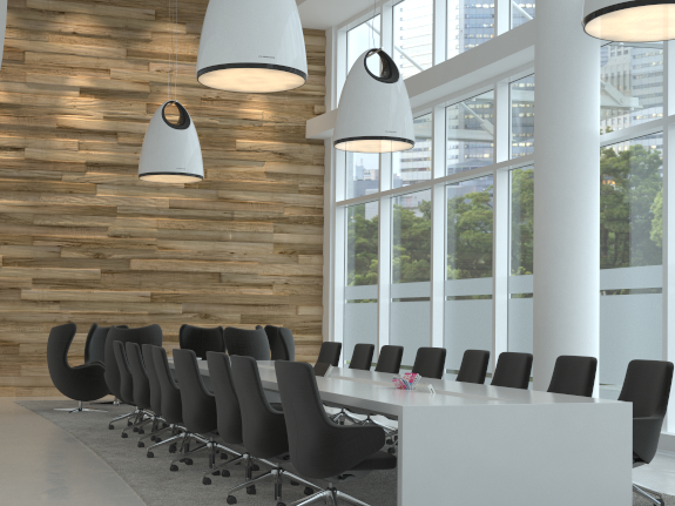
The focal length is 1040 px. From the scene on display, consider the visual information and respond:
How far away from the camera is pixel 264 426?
652 cm

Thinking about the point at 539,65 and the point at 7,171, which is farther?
the point at 7,171

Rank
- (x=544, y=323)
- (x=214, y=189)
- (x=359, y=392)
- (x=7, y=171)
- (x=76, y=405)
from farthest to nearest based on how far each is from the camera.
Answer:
(x=214, y=189) → (x=7, y=171) → (x=76, y=405) → (x=544, y=323) → (x=359, y=392)

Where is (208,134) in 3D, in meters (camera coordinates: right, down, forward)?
(-2.12, -1.94, 17.03)

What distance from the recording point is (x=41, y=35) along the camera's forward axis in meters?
16.2

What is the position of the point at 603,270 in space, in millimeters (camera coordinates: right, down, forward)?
(2837, 193, 11272)

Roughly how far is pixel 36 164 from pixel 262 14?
360 inches

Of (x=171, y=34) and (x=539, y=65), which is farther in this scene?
(x=171, y=34)

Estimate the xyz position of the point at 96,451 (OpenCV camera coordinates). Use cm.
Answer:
(-215, 177, 915)

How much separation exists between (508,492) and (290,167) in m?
12.0

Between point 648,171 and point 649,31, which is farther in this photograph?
point 648,171

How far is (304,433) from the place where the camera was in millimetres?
5827

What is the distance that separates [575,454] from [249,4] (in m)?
4.09

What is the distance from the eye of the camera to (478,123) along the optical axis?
13847 millimetres

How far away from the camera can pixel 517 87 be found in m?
13.0

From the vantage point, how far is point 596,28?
22.3ft

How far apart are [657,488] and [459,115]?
7537 millimetres

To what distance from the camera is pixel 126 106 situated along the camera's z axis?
54.4 feet

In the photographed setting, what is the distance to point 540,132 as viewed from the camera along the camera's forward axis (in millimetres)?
10837

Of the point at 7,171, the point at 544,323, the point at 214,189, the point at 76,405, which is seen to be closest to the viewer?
the point at 544,323

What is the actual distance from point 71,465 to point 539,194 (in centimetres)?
542

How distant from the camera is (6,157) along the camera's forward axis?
626 inches

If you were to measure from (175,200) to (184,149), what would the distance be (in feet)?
10.7
